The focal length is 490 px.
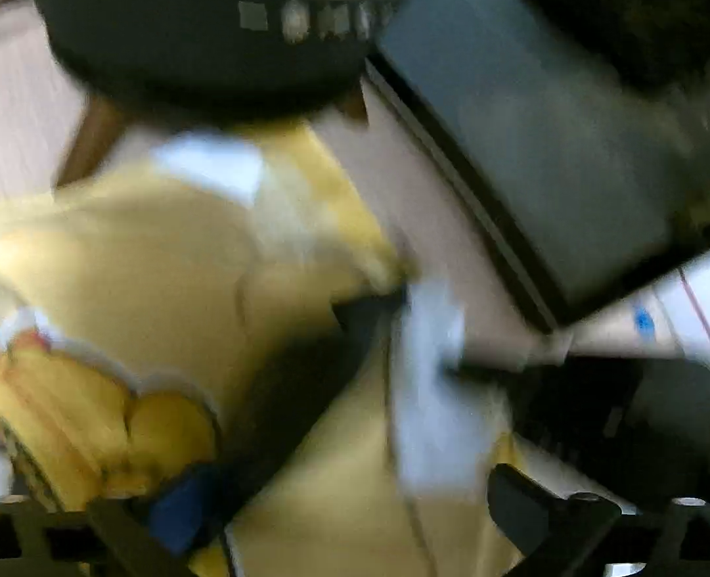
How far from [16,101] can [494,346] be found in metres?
0.351

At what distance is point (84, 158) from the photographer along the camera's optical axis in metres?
0.222

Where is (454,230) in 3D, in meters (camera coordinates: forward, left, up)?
(0.347, -0.070, 0.042)

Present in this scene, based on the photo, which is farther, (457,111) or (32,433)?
(457,111)

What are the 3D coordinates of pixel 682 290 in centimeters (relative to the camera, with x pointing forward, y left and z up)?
(48.0, -37.4, 1.0)

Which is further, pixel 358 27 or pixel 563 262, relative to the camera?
pixel 563 262

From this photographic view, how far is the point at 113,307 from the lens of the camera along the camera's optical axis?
21.5 cm

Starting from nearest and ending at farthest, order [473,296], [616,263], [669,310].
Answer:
[616,263], [473,296], [669,310]

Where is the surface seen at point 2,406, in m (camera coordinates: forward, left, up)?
(0.172, 0.154, -0.046)

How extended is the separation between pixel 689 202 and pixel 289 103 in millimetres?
230

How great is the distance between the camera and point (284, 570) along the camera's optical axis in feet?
0.634

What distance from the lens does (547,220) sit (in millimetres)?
305

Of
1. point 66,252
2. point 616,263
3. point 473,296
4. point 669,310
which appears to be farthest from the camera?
point 669,310

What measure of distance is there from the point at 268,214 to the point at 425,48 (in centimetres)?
17.3

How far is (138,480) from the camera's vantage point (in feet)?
0.610

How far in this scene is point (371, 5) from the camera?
0.178 metres

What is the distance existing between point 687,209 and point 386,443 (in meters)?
0.221

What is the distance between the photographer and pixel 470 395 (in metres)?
0.266

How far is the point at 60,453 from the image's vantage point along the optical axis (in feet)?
0.575

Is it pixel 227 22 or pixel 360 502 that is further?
pixel 360 502

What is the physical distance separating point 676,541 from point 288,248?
0.775 feet

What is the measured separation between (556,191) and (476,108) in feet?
0.256

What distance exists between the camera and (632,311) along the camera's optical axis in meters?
0.421
